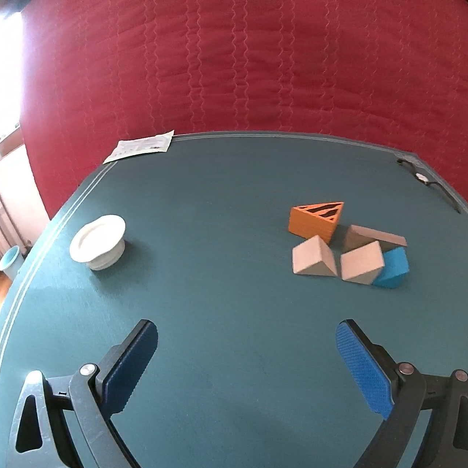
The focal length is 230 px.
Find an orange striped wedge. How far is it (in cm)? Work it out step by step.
Position in the image: (317, 219)
Endpoints: (290, 211), (338, 224)
Apparent span = sqrt((338 - 290)^2 + (224 - 211)^2) = 50 px
Real span ≈ 4.5 cm
Depth = focal length * real span / apparent span = 230 * 4.5 / 50 = 20.7 cm
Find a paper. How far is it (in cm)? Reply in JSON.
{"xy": [139, 146], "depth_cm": 39.4}
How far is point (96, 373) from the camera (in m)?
0.062
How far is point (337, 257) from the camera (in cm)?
19.9
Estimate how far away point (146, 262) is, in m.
0.194
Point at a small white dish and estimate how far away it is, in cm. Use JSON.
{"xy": [99, 243], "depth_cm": 18.2}
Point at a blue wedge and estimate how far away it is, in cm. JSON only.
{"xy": [391, 269], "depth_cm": 16.9}
